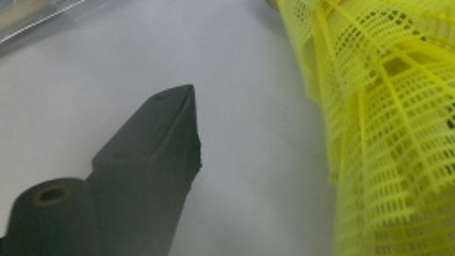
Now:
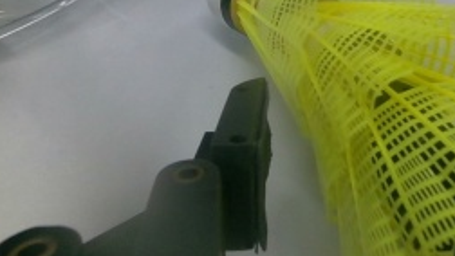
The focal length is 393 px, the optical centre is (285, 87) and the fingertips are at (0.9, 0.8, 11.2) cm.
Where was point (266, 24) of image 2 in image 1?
out of view
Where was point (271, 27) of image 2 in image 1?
out of view
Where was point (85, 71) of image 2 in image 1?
[137, 40]
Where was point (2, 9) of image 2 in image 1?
out of view
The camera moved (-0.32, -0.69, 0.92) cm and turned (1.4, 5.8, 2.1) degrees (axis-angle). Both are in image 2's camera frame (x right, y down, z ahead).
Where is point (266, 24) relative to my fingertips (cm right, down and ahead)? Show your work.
Same point in image 1: out of view, so can't triangulate
Depth by eye ≈ 11.6 cm
Right of the camera = (x - centre x) · depth / focal length = (266 - 285) · 11.6 / 393 = -0.6 cm
Down from the camera = (y - centre y) · depth / focal length = (24 - 87) · 11.6 / 393 = -1.9 cm
Offset = (right, down, depth) - fingertips = (-0.6, -1.9, 11.6) - (0.9, 0.8, 11.2) = (-1.5, -2.7, 0.4) cm
Between the fingers? no
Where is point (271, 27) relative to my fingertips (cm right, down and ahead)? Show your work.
Same point in image 1: out of view, so can't triangulate
Depth by eye ≈ 11.4 cm
Right of the camera = (x - centre x) · depth / focal length = (271 - 285) · 11.4 / 393 = -0.4 cm
Down from the camera = (y - centre y) · depth / focal length = (27 - 87) · 11.4 / 393 = -1.7 cm
Offset = (right, down, depth) - fingertips = (-0.4, -1.7, 11.4) - (0.9, 0.8, 11.2) = (-1.3, -2.5, 0.2) cm
Between the fingers? no
